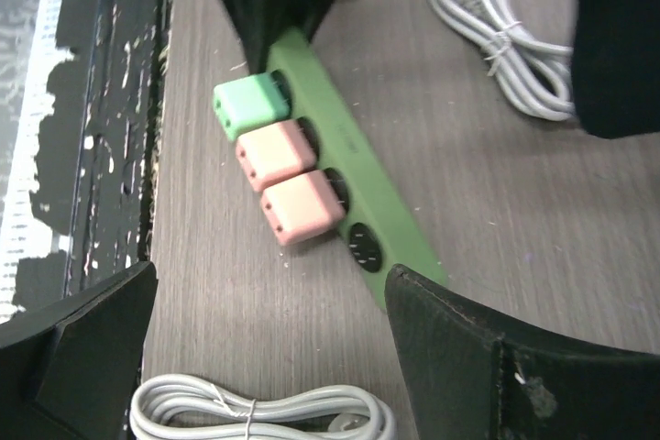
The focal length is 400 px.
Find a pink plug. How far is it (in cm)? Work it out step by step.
Position in the image: (300, 202)
Endpoints: (269, 223), (333, 191)
Apparent span = √((333 - 269)² + (223 - 191)²) = 72 px
Real span ≈ 5.0 cm
Depth = focal length · real span / apparent span = 400 · 5.0 / 72 = 27.8 cm
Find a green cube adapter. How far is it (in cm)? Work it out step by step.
Position in the image: (251, 105)
Endpoints: (217, 116), (279, 90)
Apparent span = √((279 - 217)² + (116 - 90)²) = 67 px
Real span ≈ 5.0 cm
Depth = focal length · real span / apparent span = 400 · 5.0 / 67 = 29.9 cm
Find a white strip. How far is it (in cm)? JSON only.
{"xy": [24, 233], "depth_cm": 33.7}
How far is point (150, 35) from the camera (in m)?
0.383
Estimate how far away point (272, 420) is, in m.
0.260
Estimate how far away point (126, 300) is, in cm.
12.1
